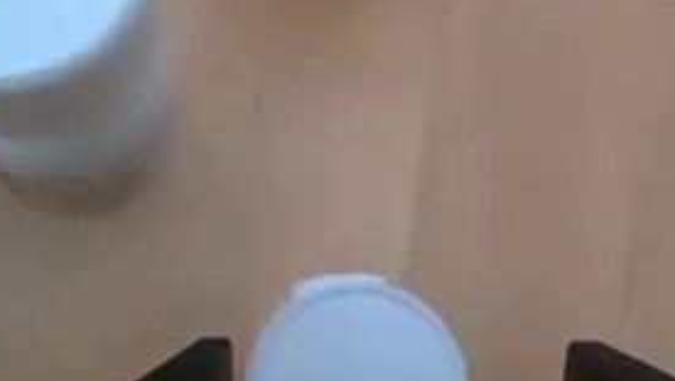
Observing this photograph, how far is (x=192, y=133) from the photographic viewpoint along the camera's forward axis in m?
0.151

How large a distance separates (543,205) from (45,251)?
9.6cm

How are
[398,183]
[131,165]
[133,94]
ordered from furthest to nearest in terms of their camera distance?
[398,183], [131,165], [133,94]

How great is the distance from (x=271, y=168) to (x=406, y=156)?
2.7cm

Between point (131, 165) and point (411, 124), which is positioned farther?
point (411, 124)

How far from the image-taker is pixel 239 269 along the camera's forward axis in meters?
0.147

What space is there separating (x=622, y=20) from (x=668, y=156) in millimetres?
31

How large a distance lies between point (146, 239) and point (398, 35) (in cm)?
6.5

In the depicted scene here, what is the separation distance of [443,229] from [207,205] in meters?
0.046

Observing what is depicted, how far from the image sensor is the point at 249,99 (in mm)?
155

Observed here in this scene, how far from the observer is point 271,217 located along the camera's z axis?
0.493ft

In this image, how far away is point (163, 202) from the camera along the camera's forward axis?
0.147 metres

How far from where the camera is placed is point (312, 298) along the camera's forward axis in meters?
0.082

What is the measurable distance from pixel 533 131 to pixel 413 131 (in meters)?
0.025

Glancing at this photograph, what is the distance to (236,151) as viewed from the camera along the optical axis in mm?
152

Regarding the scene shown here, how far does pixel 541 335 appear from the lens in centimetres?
15.6

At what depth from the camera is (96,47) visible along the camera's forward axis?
0.079 metres

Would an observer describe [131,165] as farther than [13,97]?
Yes

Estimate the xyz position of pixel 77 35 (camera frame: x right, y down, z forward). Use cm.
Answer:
(-2.5, -1.5, 7.9)

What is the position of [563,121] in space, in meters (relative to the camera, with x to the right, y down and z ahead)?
(0.046, -0.014, 0.167)

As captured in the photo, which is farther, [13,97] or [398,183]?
[398,183]

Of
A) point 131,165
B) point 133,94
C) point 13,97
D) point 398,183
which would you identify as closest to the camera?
point 13,97

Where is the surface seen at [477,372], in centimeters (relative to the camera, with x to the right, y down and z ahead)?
(2.7, 3.5, 15.1)
